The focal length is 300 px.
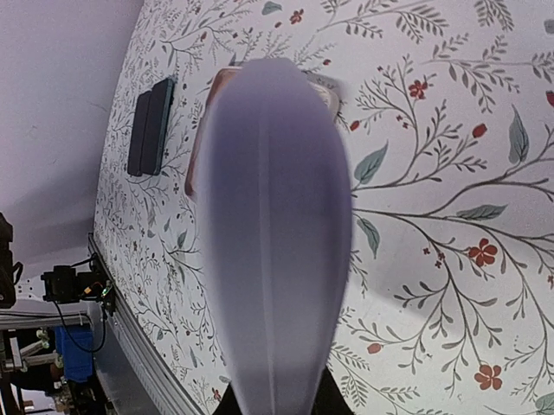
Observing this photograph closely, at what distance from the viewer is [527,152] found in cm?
11.8

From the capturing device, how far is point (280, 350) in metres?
0.05

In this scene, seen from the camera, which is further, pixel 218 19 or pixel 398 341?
pixel 218 19

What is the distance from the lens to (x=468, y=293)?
13.8cm

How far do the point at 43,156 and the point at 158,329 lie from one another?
23.27 inches

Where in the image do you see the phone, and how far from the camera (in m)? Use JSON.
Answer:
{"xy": [156, 127], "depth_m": 0.402}

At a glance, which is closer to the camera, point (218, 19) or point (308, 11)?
point (308, 11)

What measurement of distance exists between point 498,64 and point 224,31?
299 mm

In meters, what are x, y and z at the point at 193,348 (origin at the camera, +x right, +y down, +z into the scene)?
(-0.106, 0.178, 0.328)

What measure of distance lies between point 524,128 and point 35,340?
1.70m

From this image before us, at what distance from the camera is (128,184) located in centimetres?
49.8

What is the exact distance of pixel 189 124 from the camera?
1.146ft

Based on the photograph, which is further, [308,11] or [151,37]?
[151,37]

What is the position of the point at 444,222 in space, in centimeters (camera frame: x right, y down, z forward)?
(9.5, 1.0, 15.1)

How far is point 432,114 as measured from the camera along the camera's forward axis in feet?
0.51

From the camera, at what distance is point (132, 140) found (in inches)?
18.89

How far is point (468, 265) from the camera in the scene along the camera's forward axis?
0.14m

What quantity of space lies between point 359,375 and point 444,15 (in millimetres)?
253
